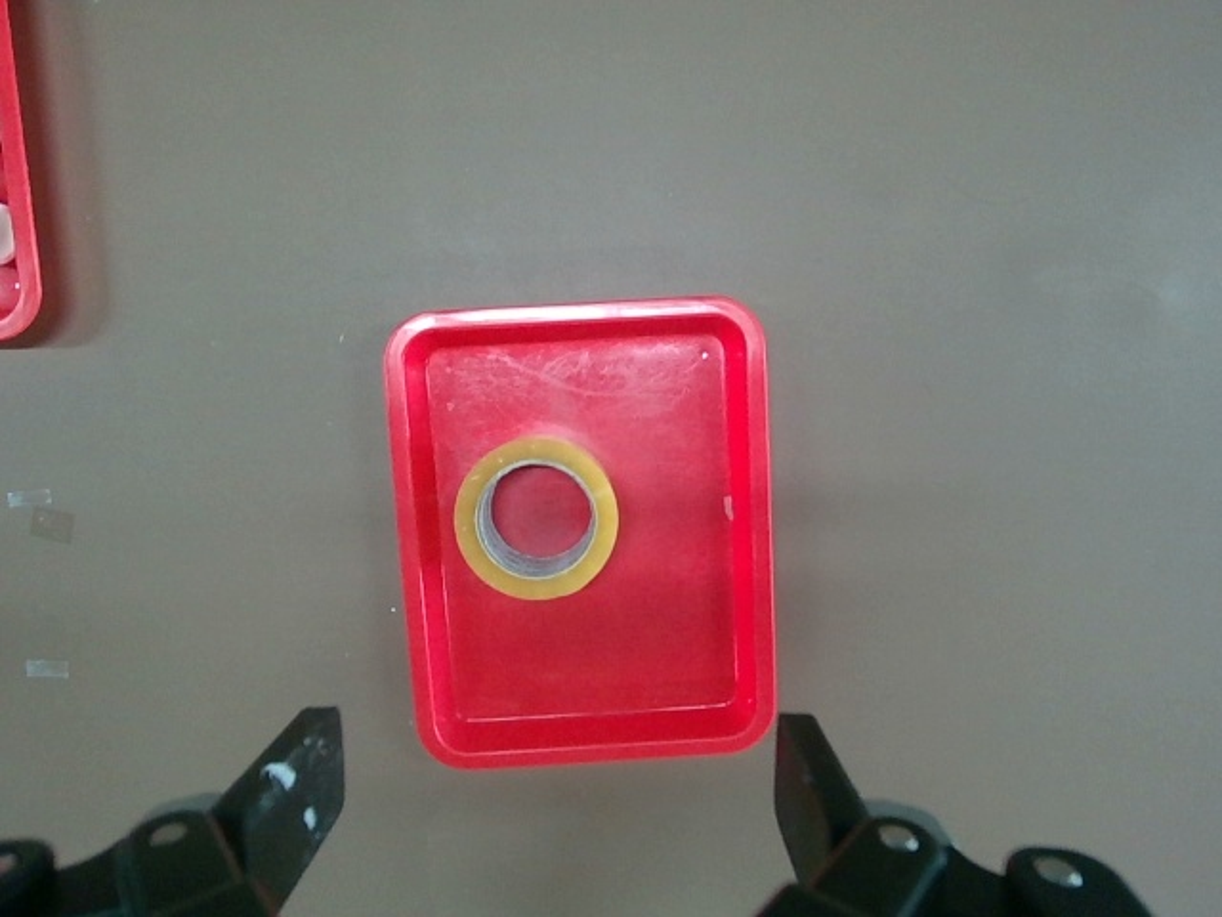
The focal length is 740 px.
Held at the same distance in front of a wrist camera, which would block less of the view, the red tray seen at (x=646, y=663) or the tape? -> the tape
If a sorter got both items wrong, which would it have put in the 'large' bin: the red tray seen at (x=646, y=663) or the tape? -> the tape
